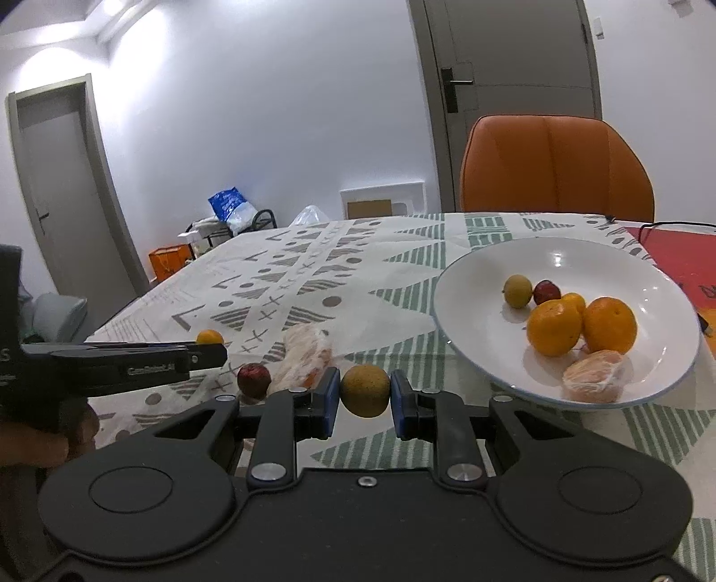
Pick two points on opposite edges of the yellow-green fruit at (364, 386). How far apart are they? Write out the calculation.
Actual span ~ 2.0 cm
Edges: (364, 364), (364, 417)
Apparent span = 417 - 364 = 53 px
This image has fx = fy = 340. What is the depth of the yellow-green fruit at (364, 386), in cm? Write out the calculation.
Distance from the camera = focal length * actual span / apparent span = 340 * 2.0 / 53 = 12.8 cm
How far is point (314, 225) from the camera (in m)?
0.570
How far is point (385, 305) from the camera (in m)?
0.298
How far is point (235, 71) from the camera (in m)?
1.523
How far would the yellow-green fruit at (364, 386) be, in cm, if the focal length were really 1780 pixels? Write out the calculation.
Distance from the camera = focal length * actual span / apparent span = 1780 * 2.0 / 53 = 67.2 cm
